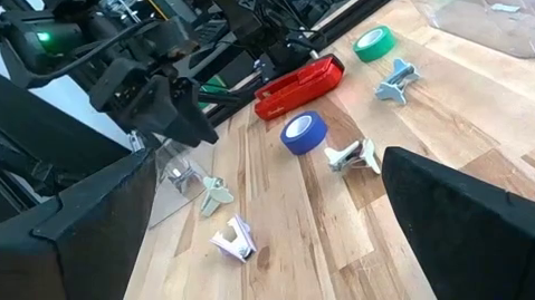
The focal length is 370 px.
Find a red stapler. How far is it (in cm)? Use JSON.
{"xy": [309, 81], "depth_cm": 58.3}
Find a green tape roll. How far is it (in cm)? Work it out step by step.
Position in the image: (374, 44)
Edges: (358, 56), (390, 32)
Span in pixels = √((390 − 358)² + (56 − 32)²) = 40 px
True span ≈ 5.9 cm
Distance from the camera = focal length × true span / span in pixels = 370 × 5.9 / 40 = 54.6 cm
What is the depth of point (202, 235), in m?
0.491
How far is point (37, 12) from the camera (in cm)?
38.6
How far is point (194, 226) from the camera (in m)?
0.524
